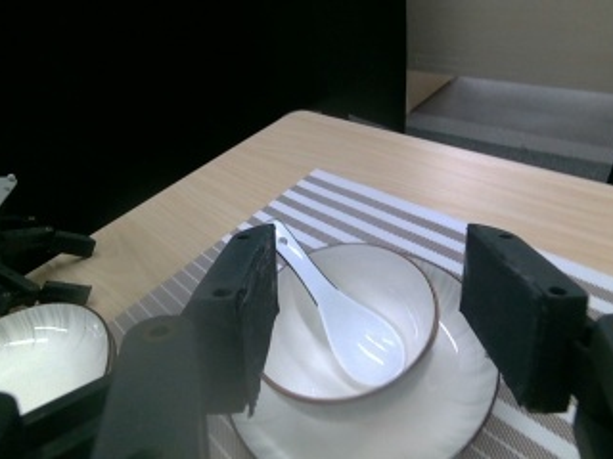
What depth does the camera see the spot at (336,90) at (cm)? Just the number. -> 147
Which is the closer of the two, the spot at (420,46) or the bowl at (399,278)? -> bowl at (399,278)
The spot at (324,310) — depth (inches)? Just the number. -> 11
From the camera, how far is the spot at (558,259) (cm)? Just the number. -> 33
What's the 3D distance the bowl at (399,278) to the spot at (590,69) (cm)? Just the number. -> 142
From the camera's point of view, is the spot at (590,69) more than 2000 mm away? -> no
